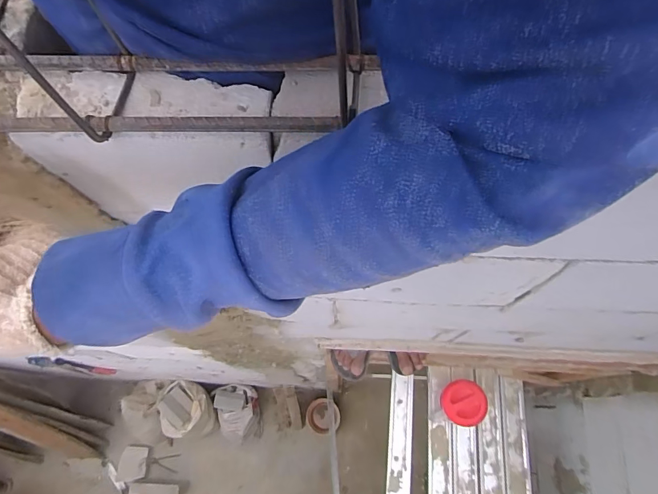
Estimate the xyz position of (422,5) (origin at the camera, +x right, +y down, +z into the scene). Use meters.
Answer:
(0.028, -0.073, 0.126)

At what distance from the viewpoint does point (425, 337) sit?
0.91 metres

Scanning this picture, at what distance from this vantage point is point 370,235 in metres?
0.17

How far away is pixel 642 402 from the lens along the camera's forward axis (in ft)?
3.89

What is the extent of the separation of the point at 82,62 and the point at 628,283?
0.63m

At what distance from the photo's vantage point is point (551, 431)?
1609 mm

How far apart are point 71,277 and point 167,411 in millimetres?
2575

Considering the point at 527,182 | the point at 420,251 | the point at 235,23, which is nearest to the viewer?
the point at 527,182

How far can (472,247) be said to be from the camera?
0.17 metres

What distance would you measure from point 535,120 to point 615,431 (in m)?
1.52

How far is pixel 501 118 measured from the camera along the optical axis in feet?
0.45

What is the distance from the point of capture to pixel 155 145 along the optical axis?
283 mm

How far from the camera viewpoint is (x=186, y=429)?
2.47 meters

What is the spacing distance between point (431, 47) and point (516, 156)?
4.7 cm

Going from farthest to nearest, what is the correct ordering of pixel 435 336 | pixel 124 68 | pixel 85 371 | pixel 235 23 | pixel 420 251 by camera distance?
pixel 85 371 → pixel 435 336 → pixel 124 68 → pixel 235 23 → pixel 420 251

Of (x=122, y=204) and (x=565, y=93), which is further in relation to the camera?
(x=122, y=204)

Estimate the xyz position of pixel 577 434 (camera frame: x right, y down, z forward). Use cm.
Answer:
(86.1, 65.0, 144.5)

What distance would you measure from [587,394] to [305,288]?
1.60 m

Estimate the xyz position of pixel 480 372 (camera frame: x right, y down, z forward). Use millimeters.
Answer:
(506, 417, 1392)

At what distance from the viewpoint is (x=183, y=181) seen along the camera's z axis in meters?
0.33

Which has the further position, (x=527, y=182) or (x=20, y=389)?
(x=20, y=389)

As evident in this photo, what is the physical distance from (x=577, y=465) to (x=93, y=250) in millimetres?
1719
